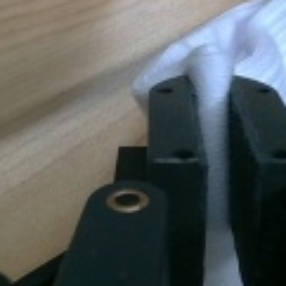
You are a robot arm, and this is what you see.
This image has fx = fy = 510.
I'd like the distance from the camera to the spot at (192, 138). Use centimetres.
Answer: 8.8 centimetres
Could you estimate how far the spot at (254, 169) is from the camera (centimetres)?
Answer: 8.3 centimetres
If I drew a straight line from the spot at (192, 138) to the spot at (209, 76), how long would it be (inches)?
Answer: 1.4 inches
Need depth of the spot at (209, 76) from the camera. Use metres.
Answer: 0.120 metres
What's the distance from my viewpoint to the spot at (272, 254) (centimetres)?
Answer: 8.4 centimetres
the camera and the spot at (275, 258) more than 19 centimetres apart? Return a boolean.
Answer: false
